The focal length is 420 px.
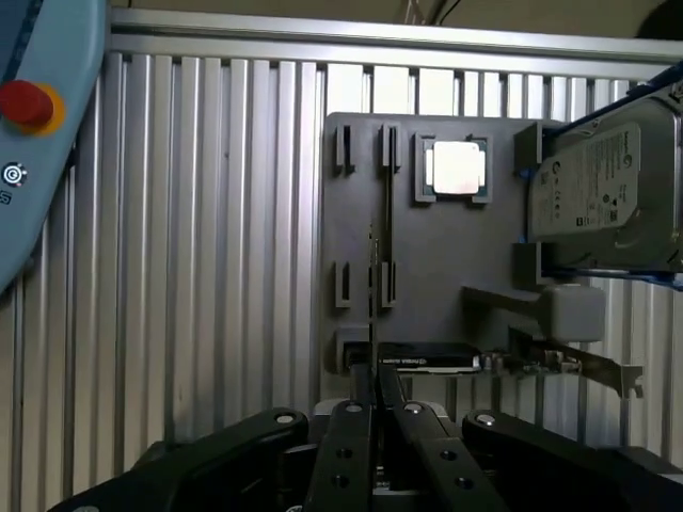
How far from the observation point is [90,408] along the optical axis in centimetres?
34.0

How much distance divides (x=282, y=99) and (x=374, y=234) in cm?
13.7

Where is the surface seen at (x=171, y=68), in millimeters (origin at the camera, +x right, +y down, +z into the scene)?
(-139, -158, 343)

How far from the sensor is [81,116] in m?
0.304

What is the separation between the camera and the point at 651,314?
0.379m

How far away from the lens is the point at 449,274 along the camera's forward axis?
13.96 inches

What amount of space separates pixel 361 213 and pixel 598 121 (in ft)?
0.585

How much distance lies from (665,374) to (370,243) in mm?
299

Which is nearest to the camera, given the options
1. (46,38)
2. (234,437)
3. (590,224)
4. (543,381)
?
(234,437)

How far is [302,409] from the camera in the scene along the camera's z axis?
357 millimetres

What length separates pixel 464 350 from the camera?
0.294 m

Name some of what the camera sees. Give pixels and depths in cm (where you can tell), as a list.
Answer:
- hard drive (603, 186): 26.5 cm
- ram (371, 288)
- grey parts tray (448, 277): 35.4 cm
- square processor (457, 169): 34.0 cm

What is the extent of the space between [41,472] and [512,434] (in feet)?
1.292

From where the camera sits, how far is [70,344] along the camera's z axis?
13.39 inches

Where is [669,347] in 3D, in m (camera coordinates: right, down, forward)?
(0.301, 0.079, 0.380)

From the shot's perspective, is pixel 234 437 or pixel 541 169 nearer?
pixel 234 437

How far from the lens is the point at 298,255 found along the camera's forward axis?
353 mm

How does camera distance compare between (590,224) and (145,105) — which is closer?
(590,224)
